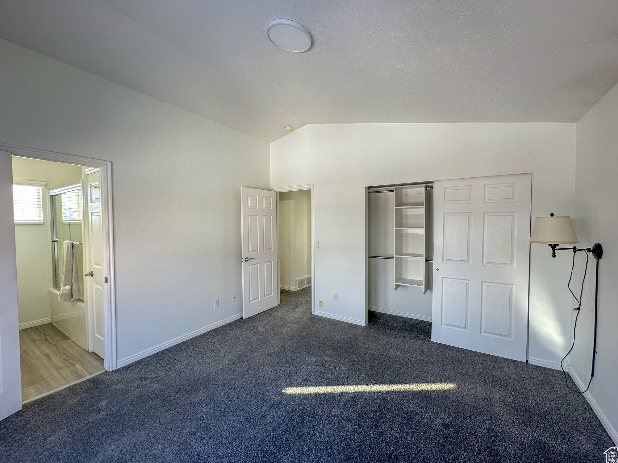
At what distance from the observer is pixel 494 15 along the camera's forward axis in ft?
4.34

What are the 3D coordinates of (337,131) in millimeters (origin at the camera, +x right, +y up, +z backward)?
(423, 1453, -3820)

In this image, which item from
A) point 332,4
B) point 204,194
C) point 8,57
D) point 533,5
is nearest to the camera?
point 533,5

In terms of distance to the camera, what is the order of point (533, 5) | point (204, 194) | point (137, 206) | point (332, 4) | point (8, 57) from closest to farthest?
point (533, 5), point (332, 4), point (8, 57), point (137, 206), point (204, 194)

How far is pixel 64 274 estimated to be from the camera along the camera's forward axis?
3.24m

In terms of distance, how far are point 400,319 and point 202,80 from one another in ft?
13.1

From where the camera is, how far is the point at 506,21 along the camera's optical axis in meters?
1.34

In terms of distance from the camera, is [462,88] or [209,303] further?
[209,303]

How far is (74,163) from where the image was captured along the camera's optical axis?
2.40 meters

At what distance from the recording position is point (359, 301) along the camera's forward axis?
3.79 metres

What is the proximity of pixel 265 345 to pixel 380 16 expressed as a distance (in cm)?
324

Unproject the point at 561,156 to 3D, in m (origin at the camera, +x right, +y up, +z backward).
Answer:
(2.44, 0.72, -2.52)

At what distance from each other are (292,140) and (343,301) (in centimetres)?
267

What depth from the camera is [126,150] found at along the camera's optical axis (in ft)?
8.94

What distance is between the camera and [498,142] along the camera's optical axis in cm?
277

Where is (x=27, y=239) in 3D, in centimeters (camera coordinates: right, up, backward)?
(-384, -11, -359)

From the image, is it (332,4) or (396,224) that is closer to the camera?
(332,4)

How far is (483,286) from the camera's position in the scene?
2.94 meters

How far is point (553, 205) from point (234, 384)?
3.52m

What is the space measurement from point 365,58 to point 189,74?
5.63 ft

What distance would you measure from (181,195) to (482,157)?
138 inches

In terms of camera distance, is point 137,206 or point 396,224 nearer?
point 137,206

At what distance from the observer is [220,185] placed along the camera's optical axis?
371 cm
